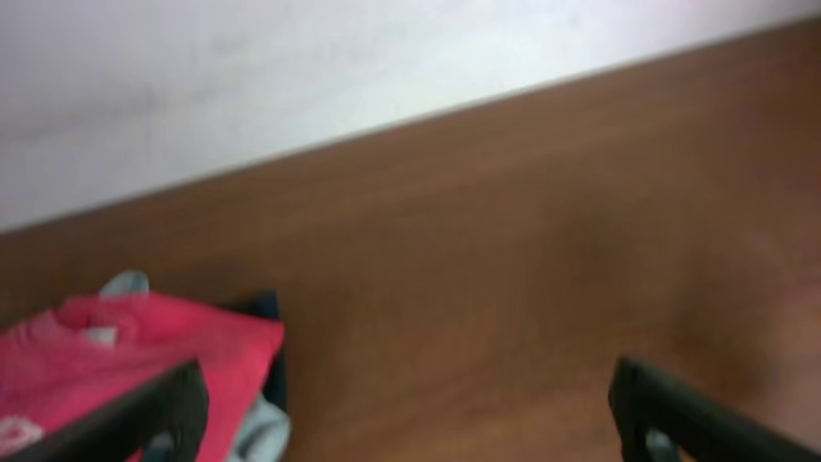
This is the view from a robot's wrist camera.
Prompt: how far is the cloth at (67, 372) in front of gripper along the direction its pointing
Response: 0.154 m more.

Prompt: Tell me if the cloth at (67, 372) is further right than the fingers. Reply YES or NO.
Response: NO

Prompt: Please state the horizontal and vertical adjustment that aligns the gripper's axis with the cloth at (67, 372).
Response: Move the gripper 0.251 m left and 0.153 m down.

